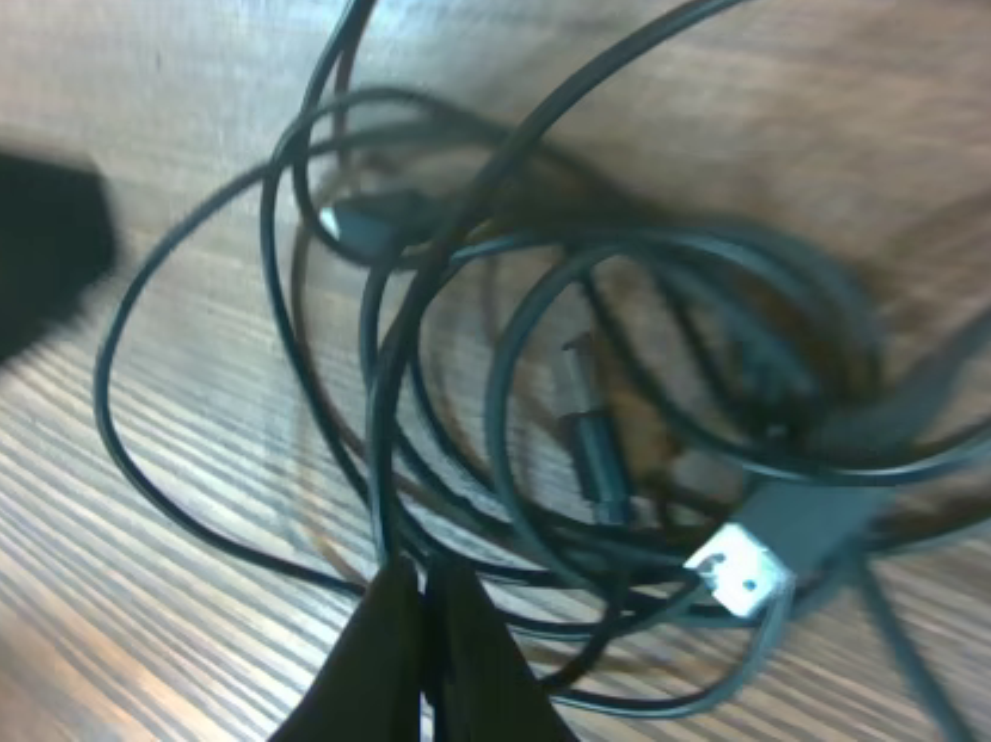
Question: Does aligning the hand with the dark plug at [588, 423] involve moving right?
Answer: yes

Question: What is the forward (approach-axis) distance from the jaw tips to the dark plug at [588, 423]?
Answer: 54 mm

